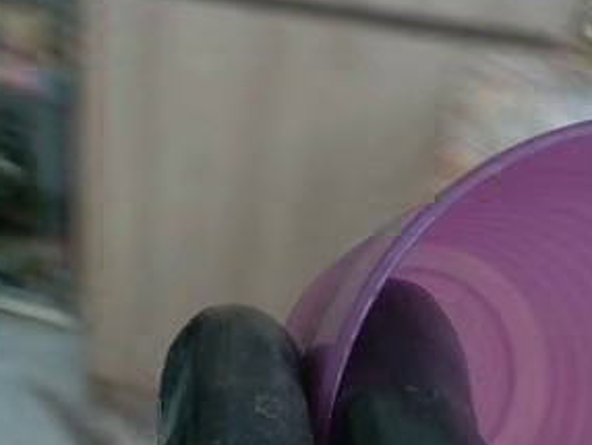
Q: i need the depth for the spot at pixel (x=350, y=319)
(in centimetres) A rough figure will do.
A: 8cm
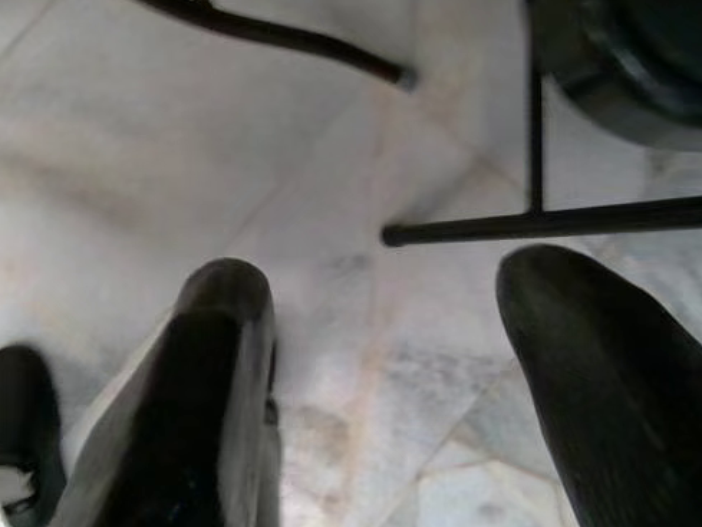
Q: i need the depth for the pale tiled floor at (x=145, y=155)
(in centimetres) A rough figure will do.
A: 61cm
